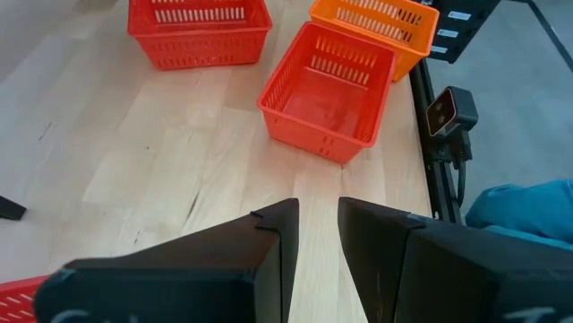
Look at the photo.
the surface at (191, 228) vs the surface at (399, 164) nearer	The surface at (191, 228).
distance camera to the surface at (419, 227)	6 centimetres.
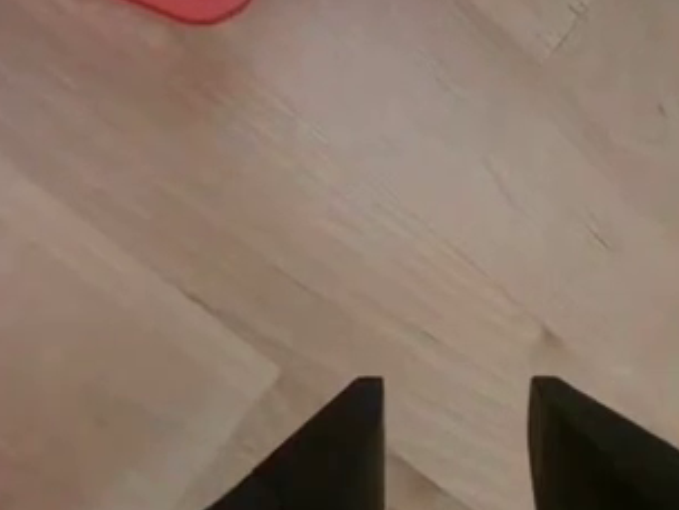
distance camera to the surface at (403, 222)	17 centimetres.
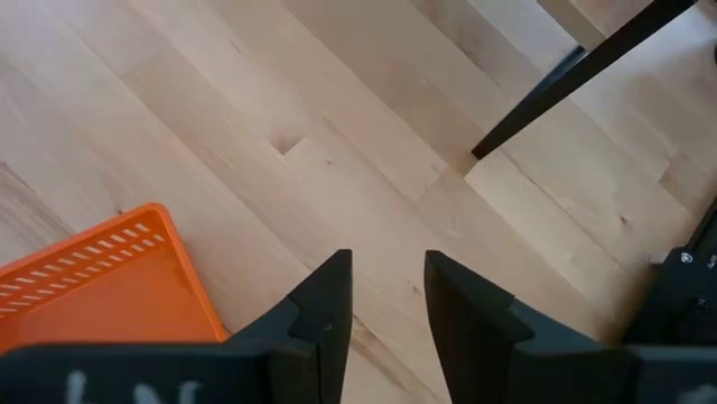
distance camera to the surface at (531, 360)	5 centimetres.
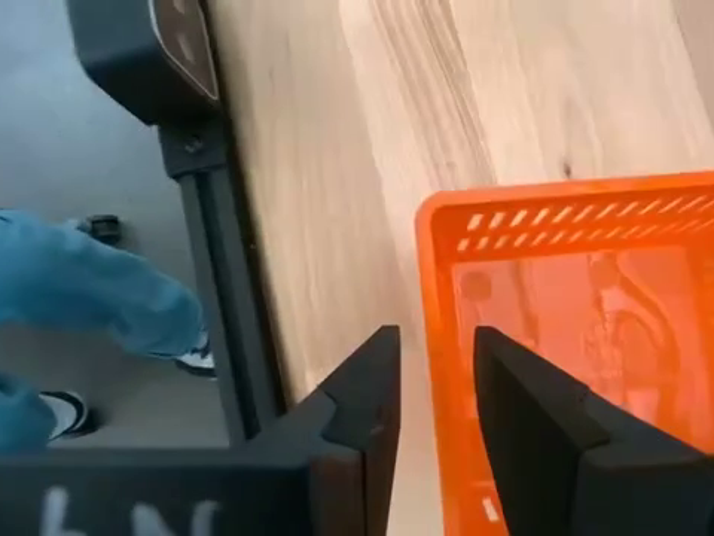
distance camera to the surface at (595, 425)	6 centimetres.
